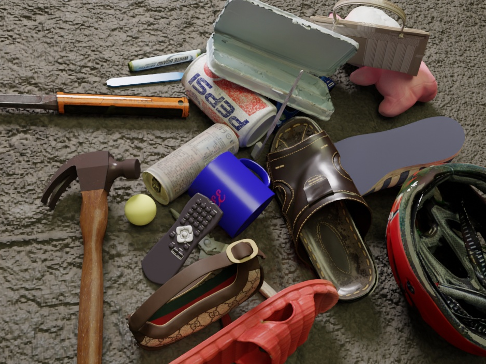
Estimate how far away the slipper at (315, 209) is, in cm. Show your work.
Edges: (290, 119), (358, 299)
Real span across the view: about 25.8 cm
Span in pixels = sqrt((358 - 290)^2 + (299 - 119)^2) = 192 px
Focal length: about 470 px
Distance = focal length * real span / span in pixels = 470 * 25.8 / 192 = 63.2 cm
